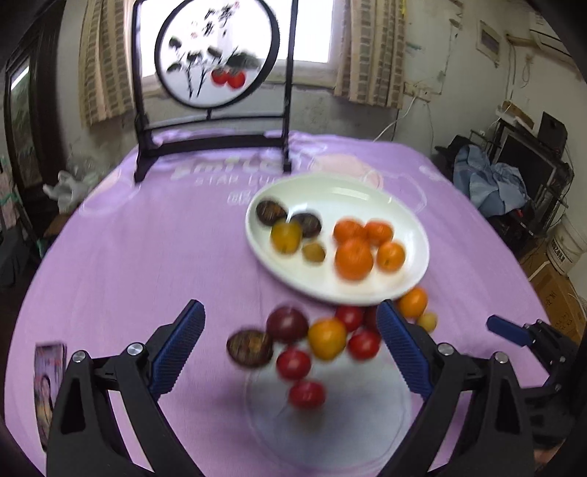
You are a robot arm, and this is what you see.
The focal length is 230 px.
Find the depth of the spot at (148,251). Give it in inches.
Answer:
10.8 inches
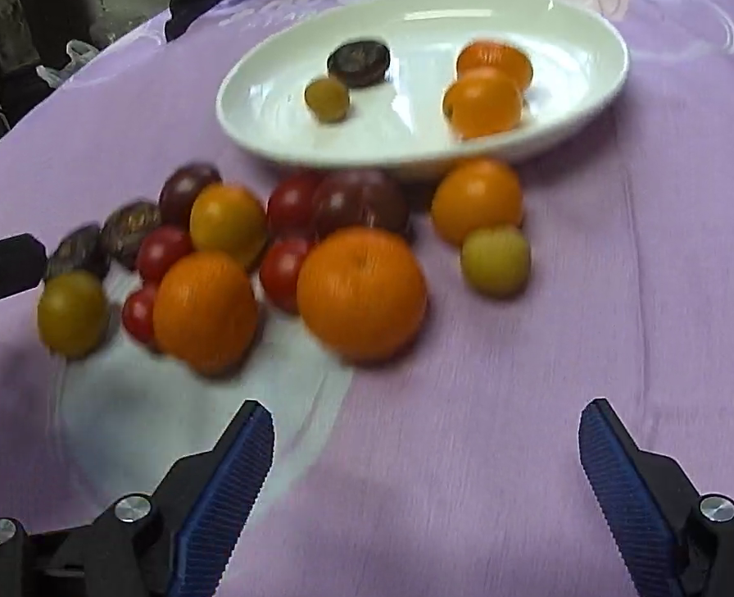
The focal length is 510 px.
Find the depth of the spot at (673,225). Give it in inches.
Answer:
7.4 inches
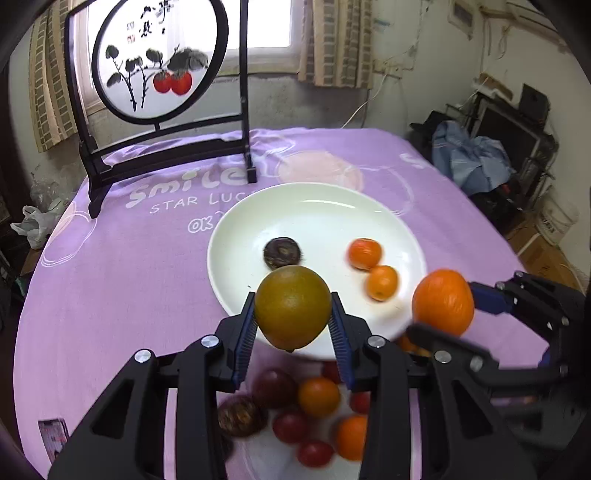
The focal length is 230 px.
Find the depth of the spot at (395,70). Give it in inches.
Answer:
33.5 inches
